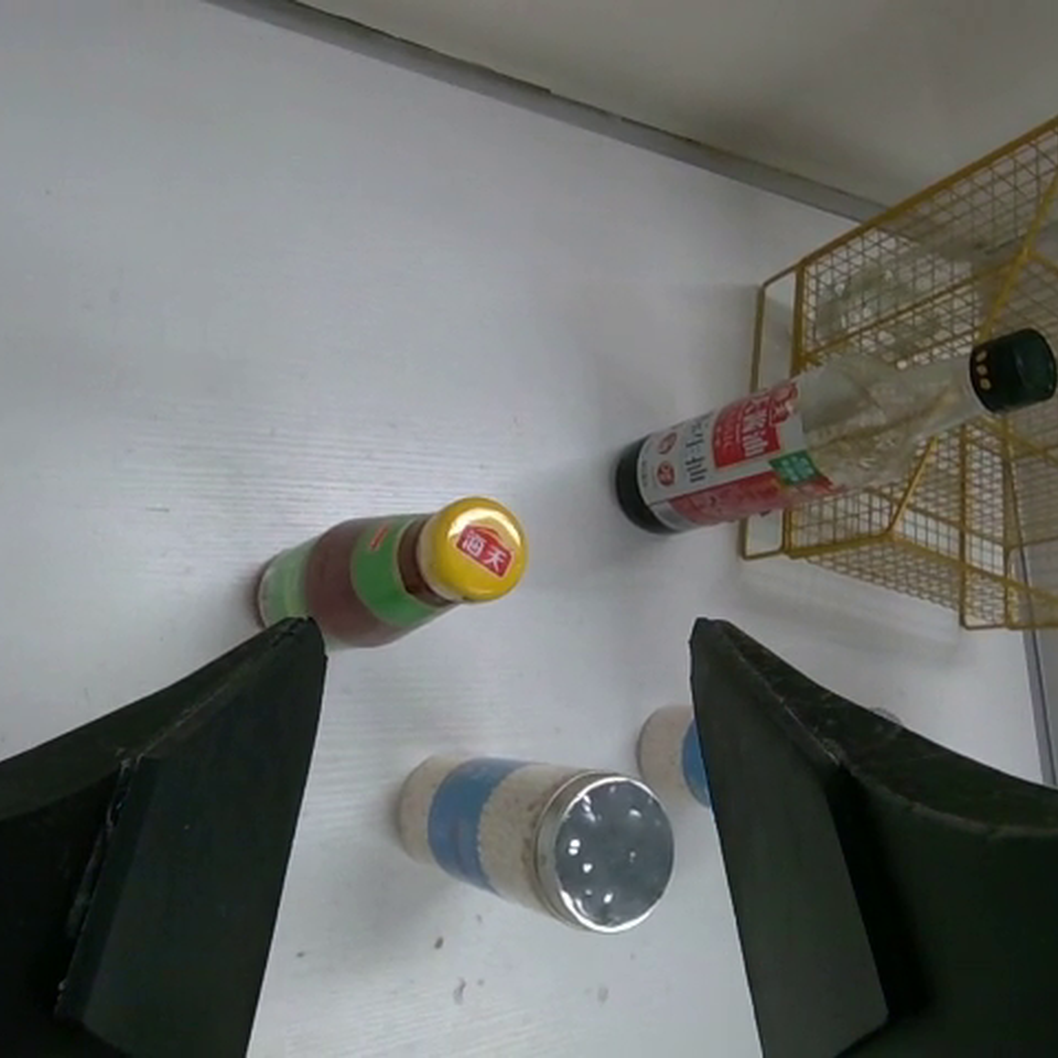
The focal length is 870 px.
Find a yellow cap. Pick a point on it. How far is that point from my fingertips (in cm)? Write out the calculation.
Where the fingertips would meet: pixel (505, 635), depth ≈ 14.9 cm
Yellow cap: pixel (472, 552), depth ≈ 26.5 cm
Ahead = object depth − fingertip depth = 26.5 − 14.9 = 11.6 cm
Right of the fingertips ≈ -1.5 cm
Down from the fingertips ≈ -1.3 cm
Straight-line distance = √(ahead² + right² + down²) = √(11.6² + (-1.5)² + (-1.3)²) = 11.8 cm
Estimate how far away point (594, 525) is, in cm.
52.5
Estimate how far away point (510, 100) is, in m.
0.549
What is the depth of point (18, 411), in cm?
37.1
